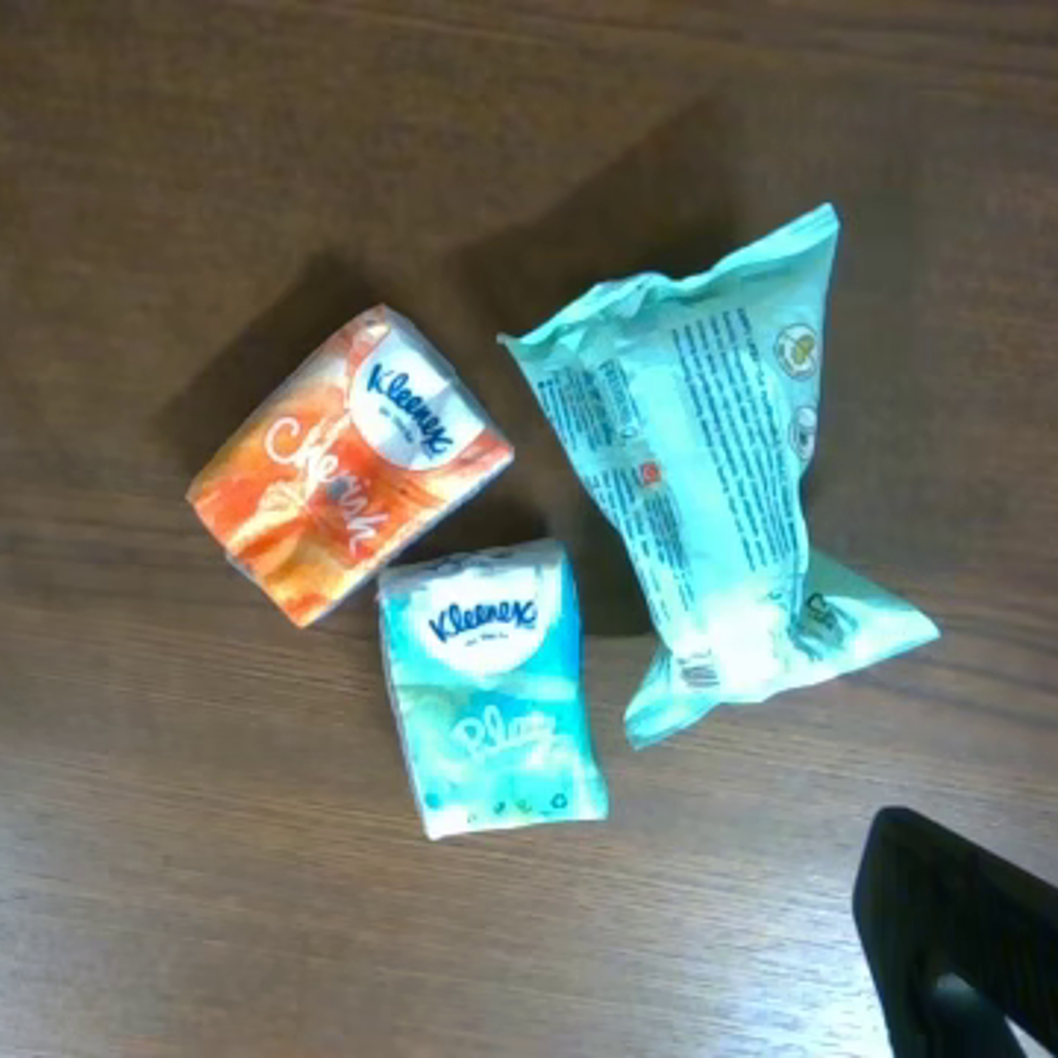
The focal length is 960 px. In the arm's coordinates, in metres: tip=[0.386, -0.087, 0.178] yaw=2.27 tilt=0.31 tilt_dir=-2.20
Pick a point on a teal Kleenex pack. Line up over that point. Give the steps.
Teal Kleenex pack: pixel (480, 612)
Spot straight below the gripper: (437, 563)
Error right in the image ≈ 0.012 m
Error up in the image ≈ -0.011 m
Image right, in the arm's axes = (cos(yaw), sin(yaw)) = (cos(2.27), sin(2.27)) = (-0.644, 0.765)
Image up, in the arm's axes = (-sin(yaw), cos(yaw)) = (-0.765, -0.644)
Move = error right * image right + error up * image up = 0.012 * (-0.644, 0.765) + (-0.011) * (-0.765, -0.644) = (0.001, 0.016) m
New position = tip + move = (0.386, -0.087) + (0.001, 0.016) = (0.387, -0.071) m
Distance to move = sqrt(0.001^2 + 0.016^2) = 0.016 m
Already lined up (within 0.02 m)? 0.016 < 0.02, so yes
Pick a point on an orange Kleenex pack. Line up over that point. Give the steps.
Orange Kleenex pack: pixel (368, 445)
Spot straight below the gripper: (437, 563)
Error right in the image ≈ -0.018 m
Error up in the image ≈ 0.031 m
Image right, in the arm's axes = (cos(yaw), sin(yaw)) = (cos(2.27), sin(2.27)) = (-0.644, 0.765)
Image up, in the arm's axes = (-sin(yaw), cos(yaw)) = (-0.765, -0.644)
Move = error right * image right + error up * image up = -0.018 * (-0.644, 0.765) + 0.031 * (-0.765, -0.644) = (-0.012, -0.034) m
New position = tip + move = (0.386, -0.087) + (-0.012, -0.034) = (0.374, -0.121) m
Distance to move = sqrt((-0.012)^2 + (-0.034)^2) = 0.036 m
Already lined up (within 0.02 m)? 0.036 >= 0.02, so no
